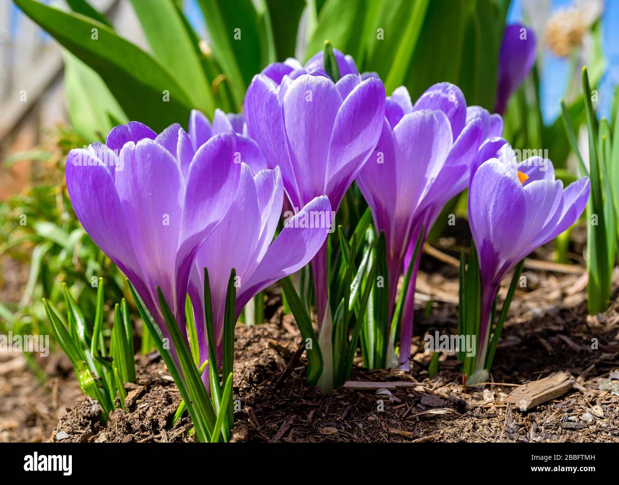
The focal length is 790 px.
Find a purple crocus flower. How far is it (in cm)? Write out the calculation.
Pixel: (421, 174)
Edges: (391, 362), (445, 82)
Size in pixels = √((445 - 391)² + (362 - 82)²) = 285 px
Actual size ≈ 9.7 cm
Distance from the camera = focal length × actual size / size in pixels = 790 × 9.7 / 285 = 26.9 cm
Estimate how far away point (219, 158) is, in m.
0.217
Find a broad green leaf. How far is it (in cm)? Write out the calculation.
Pixel: (597, 210)
Edges: (584, 67), (601, 311)
Size in pixels = √((601 - 584)² + (311 - 67)²) = 245 px
Actual size ≈ 9.9 cm
Distance from the camera = focal length × actual size / size in pixels = 790 × 9.9 / 245 = 31.9 cm
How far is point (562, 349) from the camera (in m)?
0.311
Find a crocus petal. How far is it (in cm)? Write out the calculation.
Pixel: (152, 211)
Edges: (144, 139), (174, 311)
Size in pixels = √((174 - 144)² + (311 - 139)²) = 175 px
Actual size ≈ 4.9 cm
Distance from the camera = focal length × actual size / size in pixels = 790 × 4.9 / 175 = 22.1 cm
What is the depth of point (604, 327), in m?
0.322
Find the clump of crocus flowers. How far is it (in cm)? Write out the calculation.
Pixel: (311, 173)
Edges: (81, 221), (586, 180)
Size in pixels = √((586 - 81)² + (221 - 180)²) = 507 px
Actual size ≈ 15.7 cm
Distance from the camera = focal length × actual size / size in pixels = 790 × 15.7 / 507 = 24.5 cm
